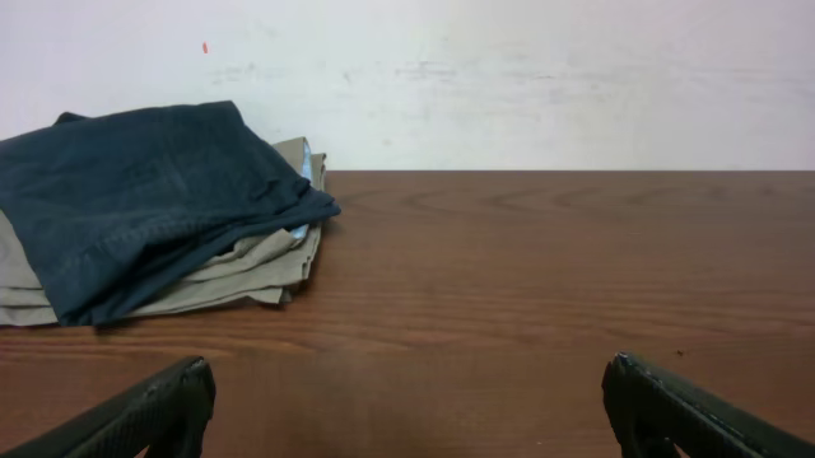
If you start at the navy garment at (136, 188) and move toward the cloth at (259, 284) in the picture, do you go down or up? down
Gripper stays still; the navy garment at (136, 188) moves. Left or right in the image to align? right
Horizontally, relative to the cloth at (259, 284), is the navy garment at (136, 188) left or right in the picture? left
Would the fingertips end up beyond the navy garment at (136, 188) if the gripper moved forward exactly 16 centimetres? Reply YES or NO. NO
